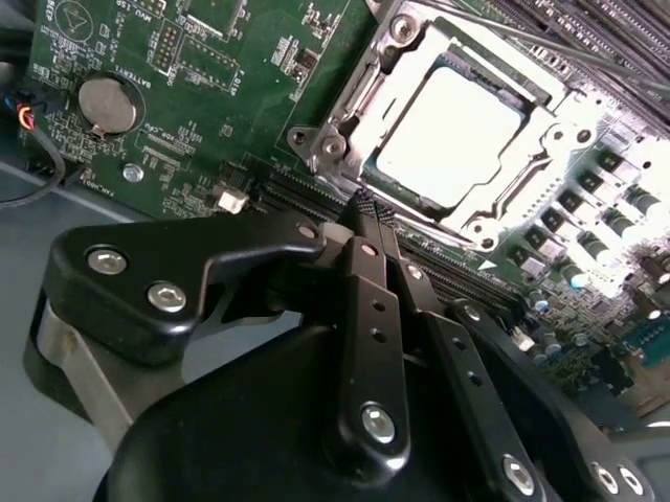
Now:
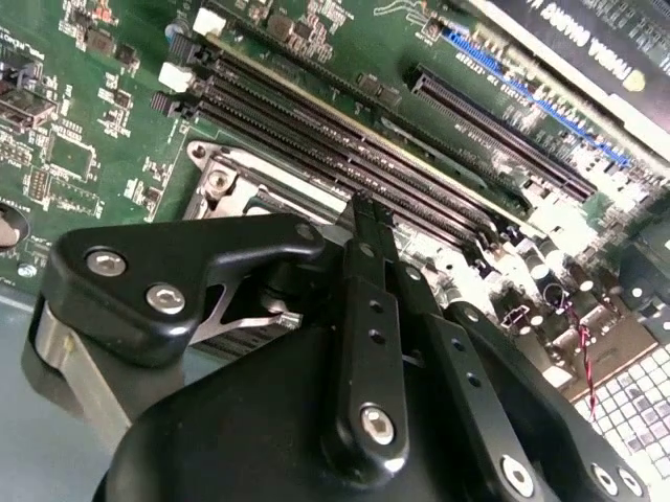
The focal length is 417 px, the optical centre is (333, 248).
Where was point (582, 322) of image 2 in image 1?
out of view
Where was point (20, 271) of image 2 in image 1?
[125, 173]
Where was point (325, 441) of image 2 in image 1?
on the gripper
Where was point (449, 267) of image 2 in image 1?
[648, 165]
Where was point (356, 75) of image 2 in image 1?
out of view
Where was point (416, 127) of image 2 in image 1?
out of view
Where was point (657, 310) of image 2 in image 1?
out of view
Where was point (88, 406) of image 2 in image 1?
on the gripper
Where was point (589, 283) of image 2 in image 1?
out of view
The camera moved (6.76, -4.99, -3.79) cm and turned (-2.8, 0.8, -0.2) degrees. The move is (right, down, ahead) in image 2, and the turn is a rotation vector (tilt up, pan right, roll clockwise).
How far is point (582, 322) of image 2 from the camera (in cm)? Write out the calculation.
In image 1: out of view, so can't triangulate
Depth by eye ≈ 20.4 cm
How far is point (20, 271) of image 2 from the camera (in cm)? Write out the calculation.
In image 1: (125, 173)
Lens distortion: small
Without the rotation = (125, 173) rotated by (2.8, -0.8, 0.2) degrees = (116, 150)
Parallax in y = 150 - 271 = -121 px
Pixels from centre = 150 - 248 = -98 px
Depth = (focal length * move down - pixels from centre * move ahead) / parallax = (417 * (-4.99) - (-98) * (-3.79)) / (-121) = (-2080.83 - 371.42) / (-121) = -2452.25 / (-121) = 20.3 cm
